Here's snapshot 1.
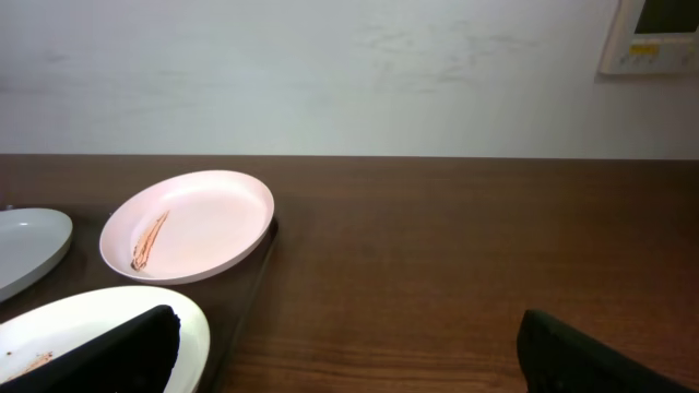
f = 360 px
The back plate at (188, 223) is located 383 millimeters from the end effector's fingertips.
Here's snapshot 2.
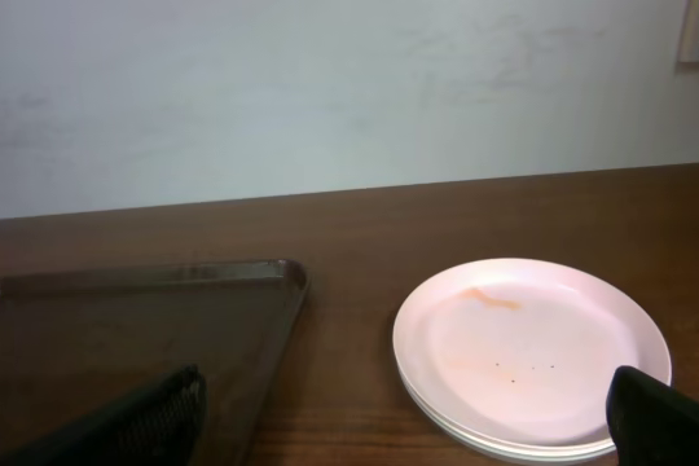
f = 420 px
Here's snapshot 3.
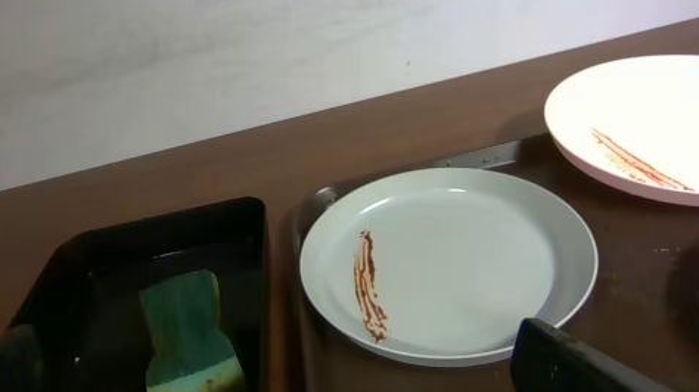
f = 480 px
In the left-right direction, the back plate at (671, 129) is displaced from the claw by 315 millimeters right.
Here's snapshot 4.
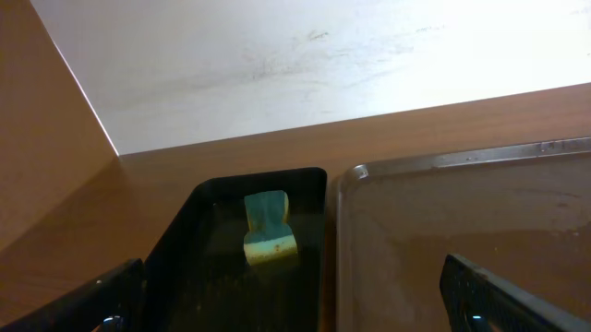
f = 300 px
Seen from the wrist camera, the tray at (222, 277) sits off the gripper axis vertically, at 176 millimeters down.
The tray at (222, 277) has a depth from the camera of 321 millimeters.
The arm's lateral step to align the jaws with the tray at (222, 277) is 80 millimeters left.
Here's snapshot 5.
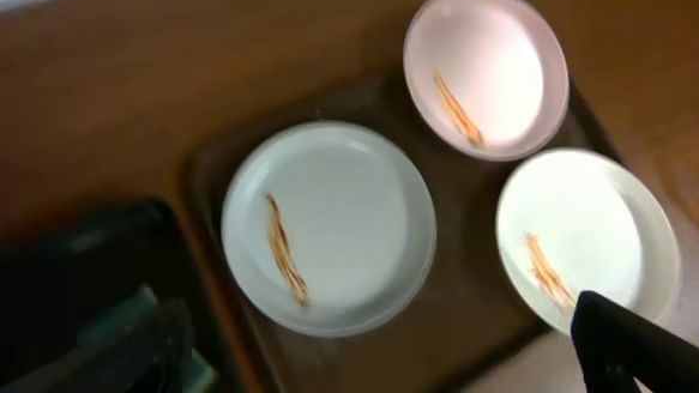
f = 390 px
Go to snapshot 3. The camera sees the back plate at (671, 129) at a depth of 383 millimeters.
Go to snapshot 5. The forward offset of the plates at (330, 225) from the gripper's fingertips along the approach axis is 239 millimeters.
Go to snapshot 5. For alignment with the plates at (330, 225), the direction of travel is left.
